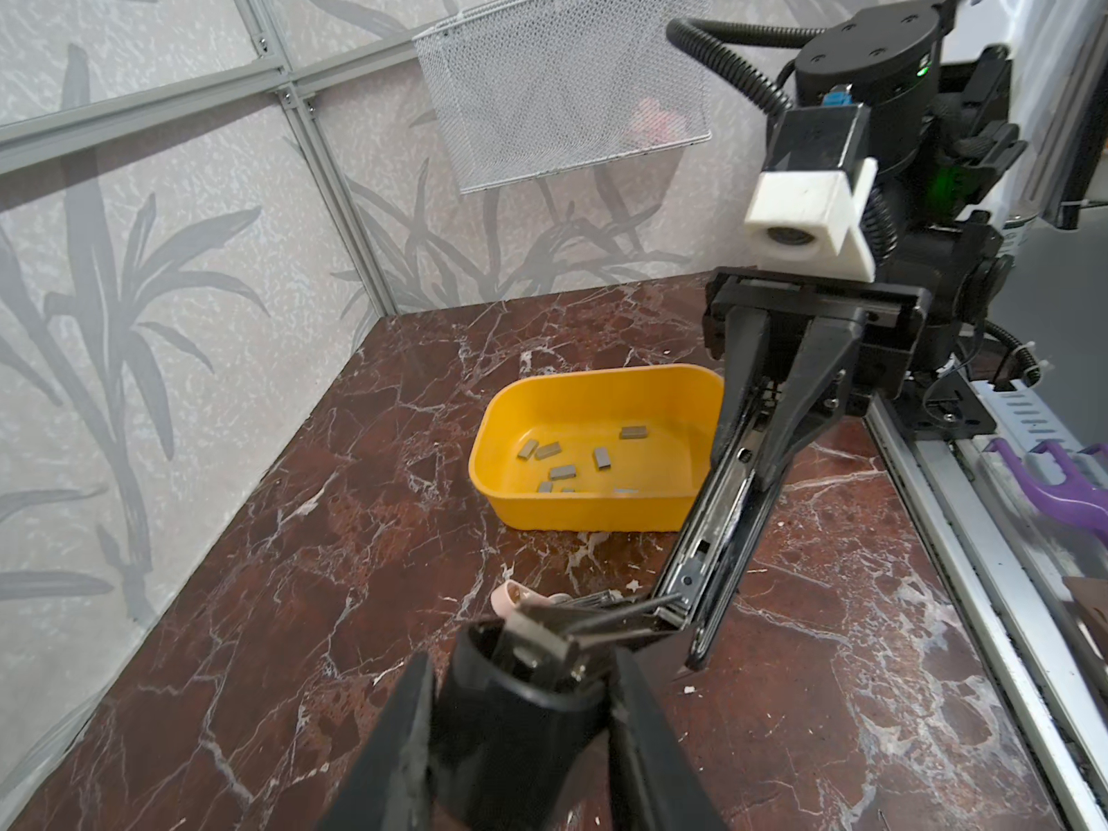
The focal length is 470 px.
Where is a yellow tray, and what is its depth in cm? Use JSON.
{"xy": [582, 514], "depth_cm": 40.8}
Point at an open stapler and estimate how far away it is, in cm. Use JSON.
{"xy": [719, 504], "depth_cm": 21.5}
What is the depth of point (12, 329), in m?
0.421
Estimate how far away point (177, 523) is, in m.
0.546
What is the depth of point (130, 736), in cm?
40.2
